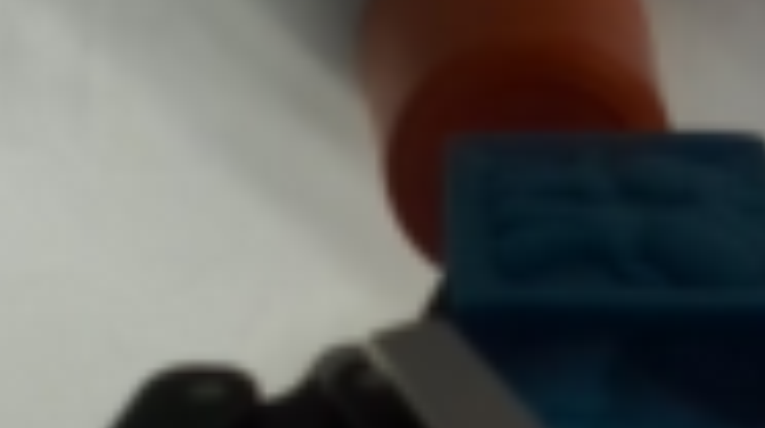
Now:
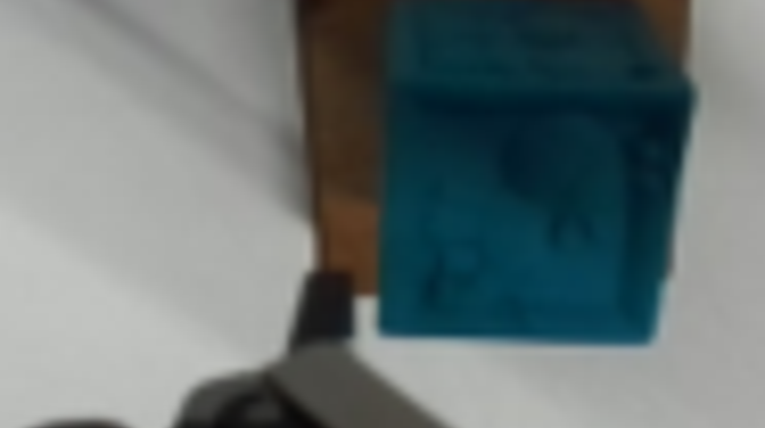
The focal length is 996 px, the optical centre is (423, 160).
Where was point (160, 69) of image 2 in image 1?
out of view
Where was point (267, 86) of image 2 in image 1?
out of view
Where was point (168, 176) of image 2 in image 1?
out of view
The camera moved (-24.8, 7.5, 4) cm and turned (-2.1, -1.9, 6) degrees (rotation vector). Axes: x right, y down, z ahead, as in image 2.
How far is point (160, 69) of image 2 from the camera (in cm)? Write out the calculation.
Same point in image 1: out of view, so can't triangulate
Depth ≈ 26.5 cm
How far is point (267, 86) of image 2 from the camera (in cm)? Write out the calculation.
Same point in image 1: out of view, so can't triangulate
Depth ≈ 26.7 cm
